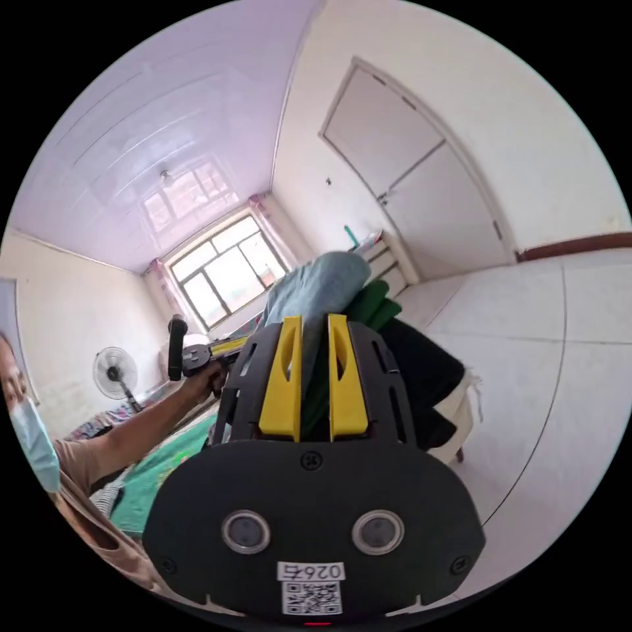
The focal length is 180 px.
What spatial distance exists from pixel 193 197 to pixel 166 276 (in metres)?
1.928

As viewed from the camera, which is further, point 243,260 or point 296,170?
point 243,260

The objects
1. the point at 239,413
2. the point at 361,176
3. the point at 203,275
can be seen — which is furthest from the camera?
the point at 203,275

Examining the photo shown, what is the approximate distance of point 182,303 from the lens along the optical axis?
3.568m

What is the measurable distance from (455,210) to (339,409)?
2.082 metres

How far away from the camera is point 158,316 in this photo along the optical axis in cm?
321.2

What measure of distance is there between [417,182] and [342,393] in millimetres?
2175

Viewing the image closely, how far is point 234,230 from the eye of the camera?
401.8cm

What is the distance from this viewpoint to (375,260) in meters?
2.344

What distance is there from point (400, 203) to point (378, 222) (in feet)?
1.553

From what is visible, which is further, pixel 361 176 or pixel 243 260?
pixel 243 260

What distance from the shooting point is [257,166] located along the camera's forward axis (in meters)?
2.840

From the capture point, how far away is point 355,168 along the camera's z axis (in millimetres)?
1819

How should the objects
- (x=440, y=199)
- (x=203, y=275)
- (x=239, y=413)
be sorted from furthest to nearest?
(x=203, y=275) > (x=440, y=199) > (x=239, y=413)

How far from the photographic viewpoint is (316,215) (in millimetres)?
3161

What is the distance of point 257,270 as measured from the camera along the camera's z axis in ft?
13.729

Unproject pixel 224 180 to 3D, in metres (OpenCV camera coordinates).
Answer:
(-1.847, -2.775, 2.754)

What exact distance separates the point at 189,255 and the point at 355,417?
512.8 centimetres

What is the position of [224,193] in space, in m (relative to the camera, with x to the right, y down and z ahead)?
(-1.992, -2.717, 3.129)

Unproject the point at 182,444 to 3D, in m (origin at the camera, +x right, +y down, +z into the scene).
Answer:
(-0.882, 0.803, 0.845)

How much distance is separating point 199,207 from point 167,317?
251.3 centimetres

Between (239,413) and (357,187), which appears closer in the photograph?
(239,413)

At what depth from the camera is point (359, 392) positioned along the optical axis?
7.2cm
